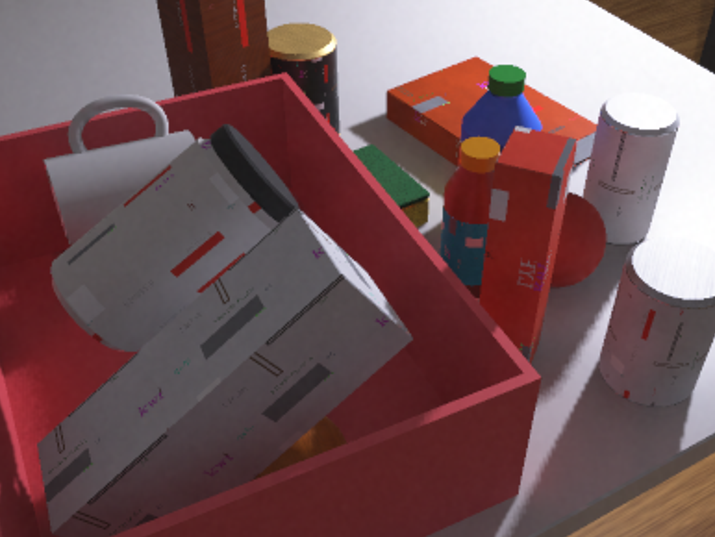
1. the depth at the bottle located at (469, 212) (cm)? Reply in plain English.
About 64.5 cm from the camera.
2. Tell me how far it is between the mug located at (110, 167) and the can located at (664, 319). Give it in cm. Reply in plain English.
It's about 41.7 cm.
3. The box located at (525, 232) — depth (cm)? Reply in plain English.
Close to 54.3 cm.
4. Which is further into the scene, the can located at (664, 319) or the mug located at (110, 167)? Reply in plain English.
The farther one is the mug.
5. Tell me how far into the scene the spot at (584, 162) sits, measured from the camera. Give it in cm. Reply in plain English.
85.5 cm.
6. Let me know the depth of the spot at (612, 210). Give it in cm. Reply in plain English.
Looks like 72.7 cm.
